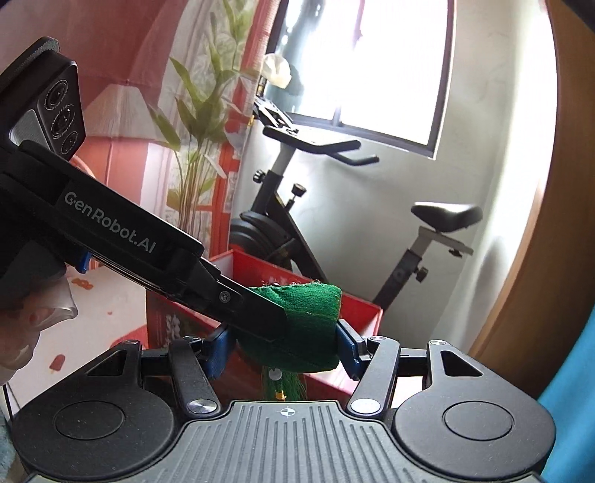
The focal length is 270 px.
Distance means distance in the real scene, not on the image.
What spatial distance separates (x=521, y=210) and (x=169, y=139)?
93.7 centimetres

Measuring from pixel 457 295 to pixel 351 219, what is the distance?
56.7 cm

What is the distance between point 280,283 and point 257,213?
0.617m

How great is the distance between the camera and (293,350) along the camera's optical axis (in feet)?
0.411

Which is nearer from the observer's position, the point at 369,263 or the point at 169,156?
the point at 169,156

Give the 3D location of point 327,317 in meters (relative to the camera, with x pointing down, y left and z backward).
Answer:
(0.027, -0.020, -0.128)

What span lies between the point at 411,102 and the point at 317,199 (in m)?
0.688

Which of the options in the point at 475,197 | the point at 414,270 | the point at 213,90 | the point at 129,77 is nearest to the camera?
the point at 129,77

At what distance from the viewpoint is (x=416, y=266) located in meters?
0.842

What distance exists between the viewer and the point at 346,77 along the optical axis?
1.156 m

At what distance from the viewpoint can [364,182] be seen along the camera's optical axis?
3.731 feet

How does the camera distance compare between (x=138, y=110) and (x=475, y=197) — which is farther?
(x=475, y=197)

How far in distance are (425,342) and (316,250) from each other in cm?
69.2

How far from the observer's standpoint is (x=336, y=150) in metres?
0.698

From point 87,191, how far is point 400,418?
0.354 feet

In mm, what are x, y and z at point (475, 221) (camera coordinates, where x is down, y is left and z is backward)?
(-111, -550, -658)

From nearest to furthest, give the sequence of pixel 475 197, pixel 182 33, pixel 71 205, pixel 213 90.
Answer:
pixel 71 205 < pixel 182 33 < pixel 213 90 < pixel 475 197

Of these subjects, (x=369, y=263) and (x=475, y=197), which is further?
(x=369, y=263)

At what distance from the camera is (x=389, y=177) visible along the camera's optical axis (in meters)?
1.082

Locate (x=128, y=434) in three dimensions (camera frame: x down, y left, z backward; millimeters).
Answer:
(36, 32, -42)

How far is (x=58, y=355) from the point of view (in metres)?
0.313

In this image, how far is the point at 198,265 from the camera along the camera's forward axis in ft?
0.320

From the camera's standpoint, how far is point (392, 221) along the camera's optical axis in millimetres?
1116
